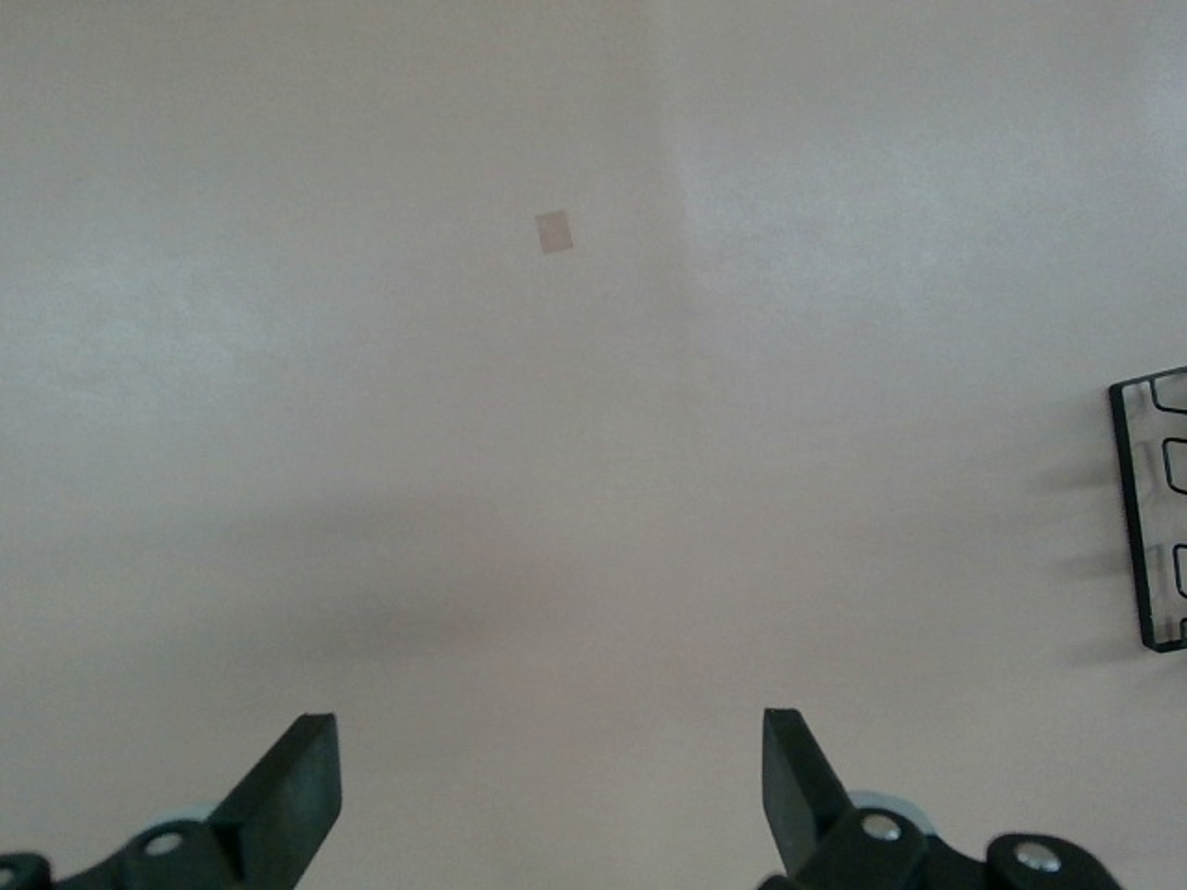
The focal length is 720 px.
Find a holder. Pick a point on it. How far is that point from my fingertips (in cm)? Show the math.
Where the fingertips would meet: pixel (554, 724), depth ≈ 16.4 cm
Holder: pixel (1150, 510), depth ≈ 57.4 cm
Ahead = object depth - fingertip depth = 57.4 - 16.4 = 41.0 cm
Right of the fingertips ≈ 45.5 cm
Down from the fingertips ≈ -1.6 cm
Distance = √(ahead² + right² + down²) = √(41.0² + 45.5² + (-1.6)²) = 61.3 cm
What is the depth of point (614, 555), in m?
0.581
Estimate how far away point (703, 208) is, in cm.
54.6
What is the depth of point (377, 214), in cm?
54.7
